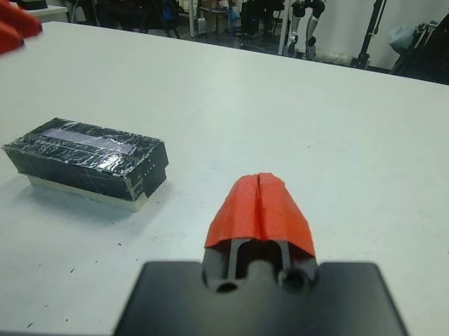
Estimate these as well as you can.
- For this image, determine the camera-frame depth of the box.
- 202 millimeters
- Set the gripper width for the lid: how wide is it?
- 57 millimeters
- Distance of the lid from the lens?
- 194 millimeters
